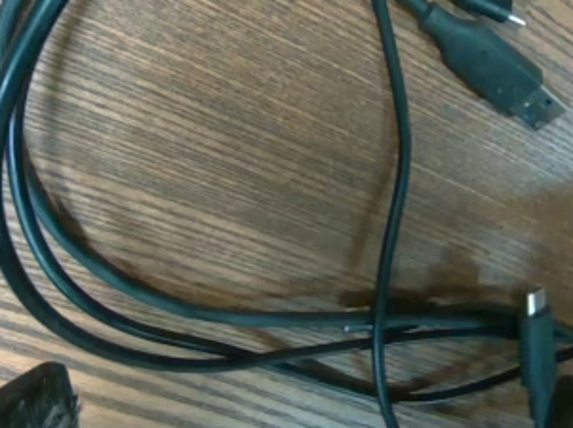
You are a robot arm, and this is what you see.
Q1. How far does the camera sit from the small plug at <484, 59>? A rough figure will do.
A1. ~7 inches

